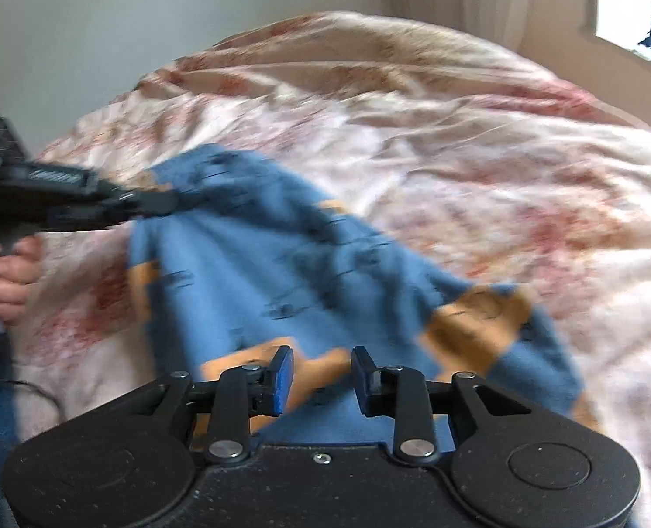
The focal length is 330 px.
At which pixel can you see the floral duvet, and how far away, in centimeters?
(x=493, y=193), 23.2 centimeters
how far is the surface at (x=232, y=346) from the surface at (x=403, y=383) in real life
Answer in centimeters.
The distance is about 11.7 centimeters.
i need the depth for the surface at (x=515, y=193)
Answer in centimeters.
22.5 centimeters from the camera.
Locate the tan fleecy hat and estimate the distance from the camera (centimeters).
I don't see any tan fleecy hat in this image.
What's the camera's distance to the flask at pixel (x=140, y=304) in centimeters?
I can't find the flask in this picture.
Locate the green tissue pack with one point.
I'd need a view that shows the green tissue pack, and this one doesn't.
